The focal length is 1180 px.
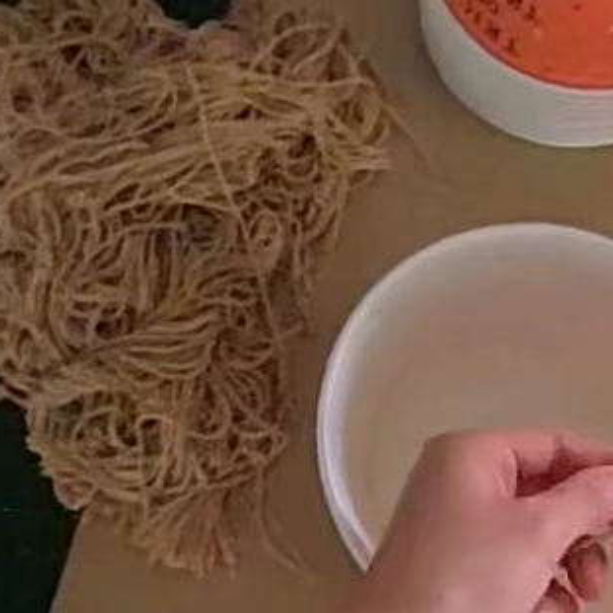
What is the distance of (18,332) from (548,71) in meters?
0.28

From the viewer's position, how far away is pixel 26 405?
0.59 metres

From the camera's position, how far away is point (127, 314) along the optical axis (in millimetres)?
555

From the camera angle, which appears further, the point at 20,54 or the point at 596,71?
the point at 20,54

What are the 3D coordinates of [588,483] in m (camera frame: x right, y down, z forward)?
(0.095, 0.060, 0.397)

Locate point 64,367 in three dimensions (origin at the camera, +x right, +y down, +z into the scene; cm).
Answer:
(-11.2, 2.8, 55.6)

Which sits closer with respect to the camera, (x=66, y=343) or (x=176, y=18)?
(x=66, y=343)

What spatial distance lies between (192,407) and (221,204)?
9.6 cm

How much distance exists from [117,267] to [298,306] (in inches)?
3.89

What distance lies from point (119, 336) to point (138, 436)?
1.89 inches

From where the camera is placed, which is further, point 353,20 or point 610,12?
point 353,20

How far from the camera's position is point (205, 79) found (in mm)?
561

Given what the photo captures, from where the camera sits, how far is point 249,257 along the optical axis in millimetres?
572

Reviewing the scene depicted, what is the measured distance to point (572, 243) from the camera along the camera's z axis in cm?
46.1

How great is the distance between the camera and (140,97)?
1.863 feet

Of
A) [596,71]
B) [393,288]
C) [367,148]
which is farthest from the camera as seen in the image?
[367,148]

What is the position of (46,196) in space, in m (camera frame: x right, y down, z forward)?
(-0.122, -0.052, 0.560)

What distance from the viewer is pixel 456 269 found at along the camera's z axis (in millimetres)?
469

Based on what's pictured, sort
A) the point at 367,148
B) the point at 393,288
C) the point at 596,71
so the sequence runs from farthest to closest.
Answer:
the point at 367,148 > the point at 596,71 > the point at 393,288

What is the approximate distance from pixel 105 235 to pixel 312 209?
10.7 centimetres

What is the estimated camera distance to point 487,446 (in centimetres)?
40.8

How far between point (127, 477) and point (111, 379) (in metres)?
0.05

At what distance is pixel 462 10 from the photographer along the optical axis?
559mm
